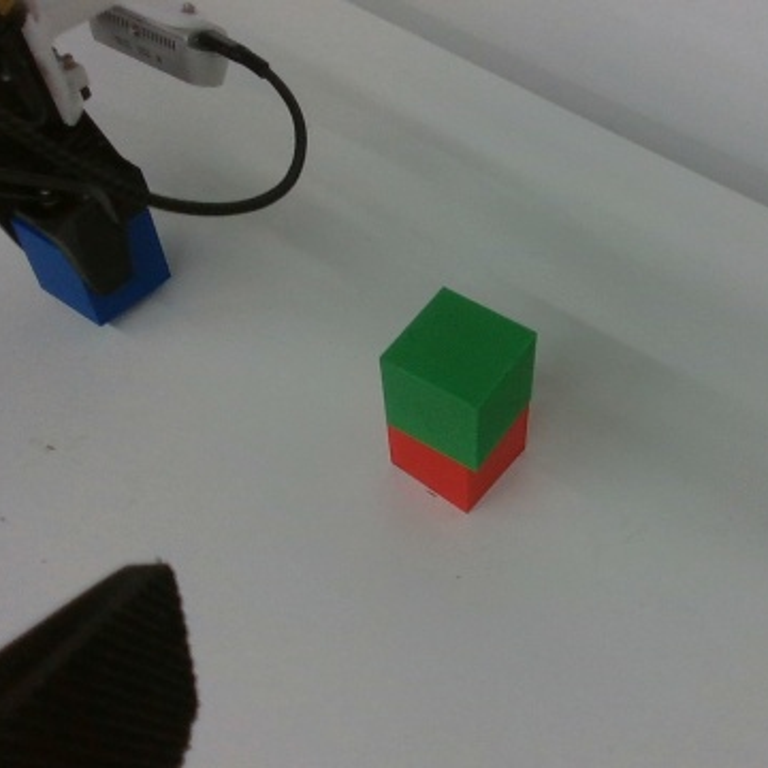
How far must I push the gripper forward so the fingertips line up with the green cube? 29.8 cm.
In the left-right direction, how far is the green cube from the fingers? My estimate is 3.7 cm to the left.
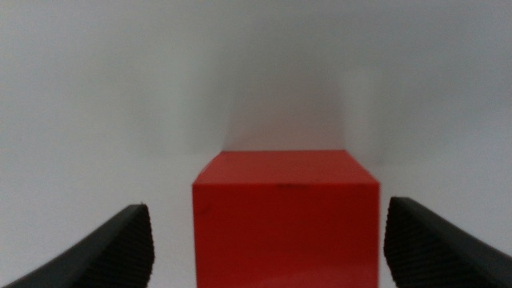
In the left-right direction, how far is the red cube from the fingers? My estimate is 0.3 cm to the right.
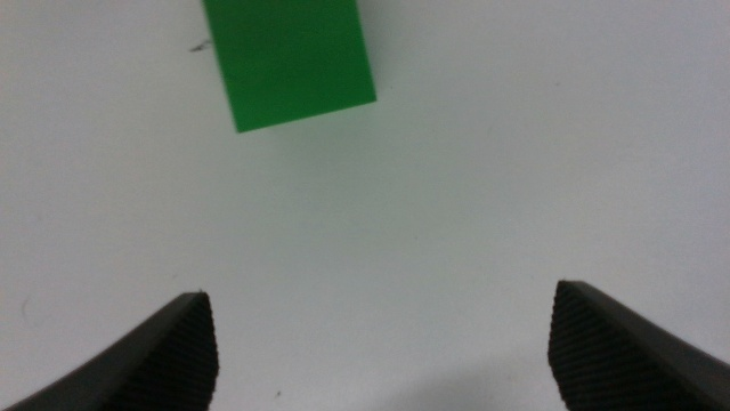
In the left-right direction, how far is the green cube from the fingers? My estimate is 3.0 cm to the left.
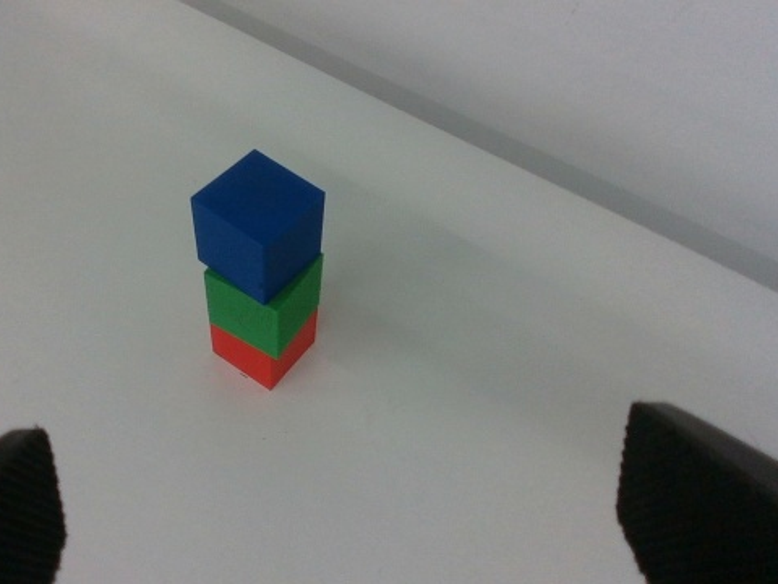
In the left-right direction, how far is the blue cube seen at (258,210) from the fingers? My estimate is 3.6 cm to the left.
